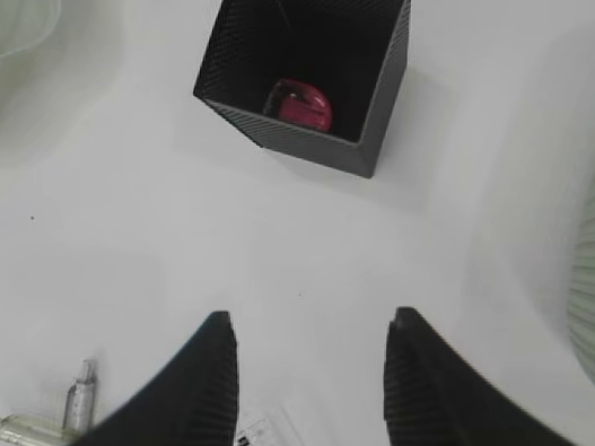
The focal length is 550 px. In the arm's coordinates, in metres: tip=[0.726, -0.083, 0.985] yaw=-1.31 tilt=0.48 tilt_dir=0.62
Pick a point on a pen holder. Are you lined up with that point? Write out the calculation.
Pen holder: pixel (322, 24)
Going straight down, the gripper lands at: (361, 259)
Gap right in the picture ≈ -0.018 m
Gap up in the picture ≈ 0.126 m
Picture right, in the arm's axes = (cos(yaw), sin(yaw)) = (cos(-1.31), sin(-1.31)) = (0.258, -0.966)
Picture up, in the arm's axes = (-sin(yaw), cos(yaw)) = (0.966, 0.258)
Move = gap right × picture right + gap up × picture up = -0.018 × (0.258, -0.966) + 0.126 × (0.966, 0.258) = (0.117, 0.050) m
Target = tip + move = (0.726, -0.083) + (0.117, 0.050) = (0.843, -0.033) m
Distance to move = √(0.117² + 0.050²) = 0.127 m
Lined up (within 0.02 m)? 0.127 ≥ 0.02, so no
